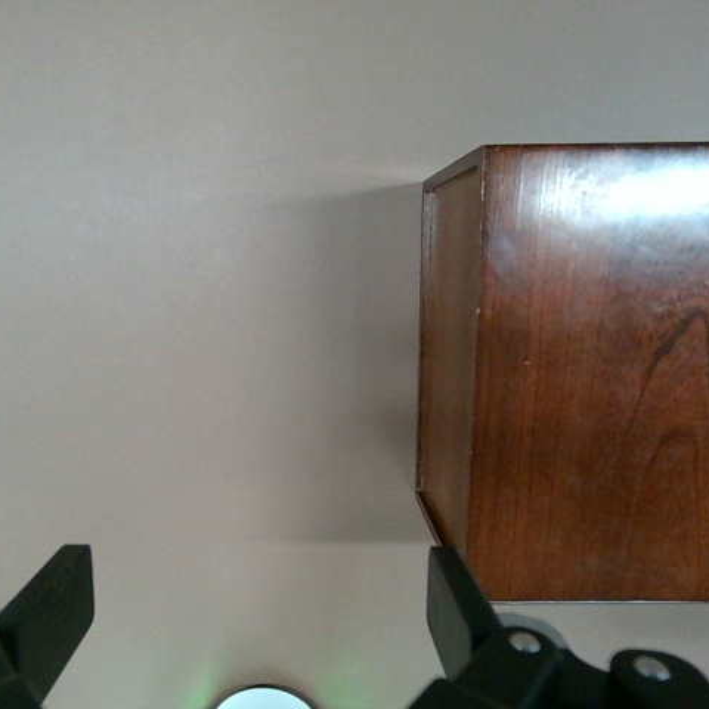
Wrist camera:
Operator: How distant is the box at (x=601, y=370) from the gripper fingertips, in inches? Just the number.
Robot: 13.5
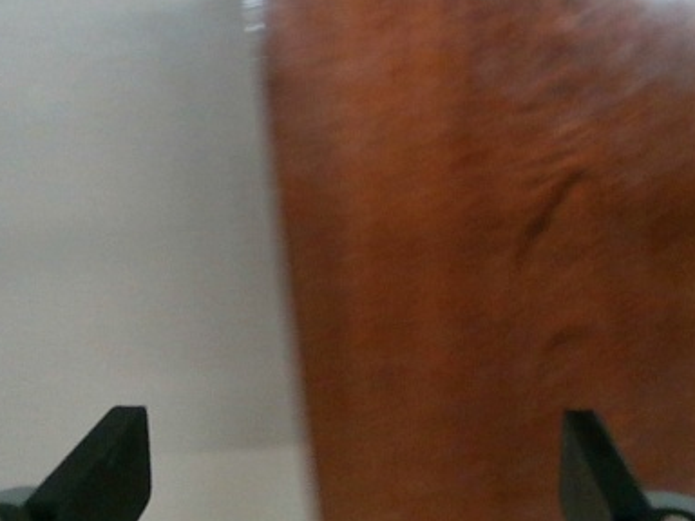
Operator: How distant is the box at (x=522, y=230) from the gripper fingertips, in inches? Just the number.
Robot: 8.7
